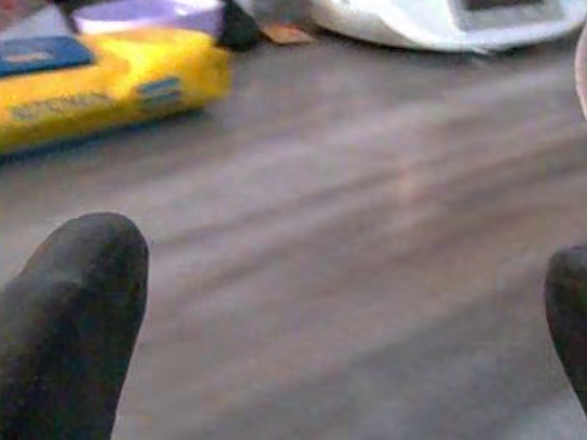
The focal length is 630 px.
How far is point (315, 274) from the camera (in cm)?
27.5
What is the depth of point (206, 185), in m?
0.36
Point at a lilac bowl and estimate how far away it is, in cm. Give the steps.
Pixel: (179, 14)
Edges: (76, 11), (222, 16)
Apparent size = √((222 - 76)² + (16 - 11)²) = 146 px
Real size ≈ 13.1 cm
Depth = focal length · real size / apparent size = 630 · 13.1 / 146 = 56.5 cm
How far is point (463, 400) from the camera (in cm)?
20.6
